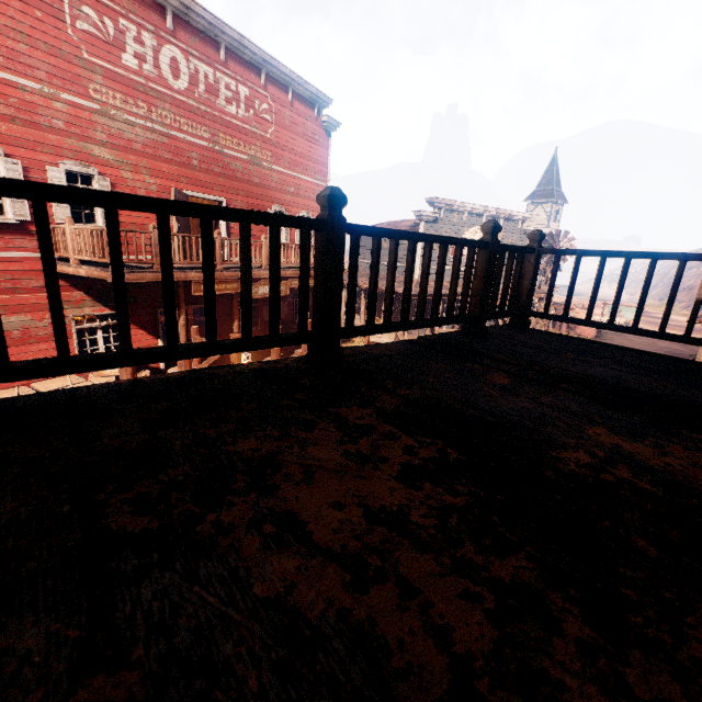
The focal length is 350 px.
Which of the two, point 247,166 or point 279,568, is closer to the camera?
point 279,568

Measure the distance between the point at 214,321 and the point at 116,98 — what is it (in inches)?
486

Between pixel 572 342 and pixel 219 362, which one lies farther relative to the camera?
pixel 219 362

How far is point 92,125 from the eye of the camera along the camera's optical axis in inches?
382

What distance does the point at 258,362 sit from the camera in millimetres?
2359

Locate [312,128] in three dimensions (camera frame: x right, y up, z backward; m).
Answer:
(-1.91, 10.91, -17.23)

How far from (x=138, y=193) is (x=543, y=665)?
13.7 meters

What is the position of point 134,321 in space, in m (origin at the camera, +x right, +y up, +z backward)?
(-7.20, 0.97, -11.66)

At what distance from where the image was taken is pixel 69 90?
30.0 feet

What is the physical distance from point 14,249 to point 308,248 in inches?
423

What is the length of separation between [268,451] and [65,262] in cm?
1111

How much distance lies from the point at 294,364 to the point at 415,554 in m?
1.63

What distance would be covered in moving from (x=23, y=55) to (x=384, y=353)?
12.0 metres

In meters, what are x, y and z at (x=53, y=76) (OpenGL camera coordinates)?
(-7.48, 6.90, -8.82)

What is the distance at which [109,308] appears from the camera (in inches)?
431

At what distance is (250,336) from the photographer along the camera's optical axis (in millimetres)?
2039

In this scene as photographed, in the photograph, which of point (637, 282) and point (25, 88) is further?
point (637, 282)

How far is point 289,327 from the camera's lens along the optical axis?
17.0 meters

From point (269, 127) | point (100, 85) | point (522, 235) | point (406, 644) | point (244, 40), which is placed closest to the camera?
point (406, 644)

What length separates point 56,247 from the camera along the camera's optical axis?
9.34m

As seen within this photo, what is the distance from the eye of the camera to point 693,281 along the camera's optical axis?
201 feet

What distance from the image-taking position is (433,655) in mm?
683

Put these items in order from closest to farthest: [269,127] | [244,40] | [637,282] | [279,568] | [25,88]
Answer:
[279,568], [25,88], [244,40], [269,127], [637,282]
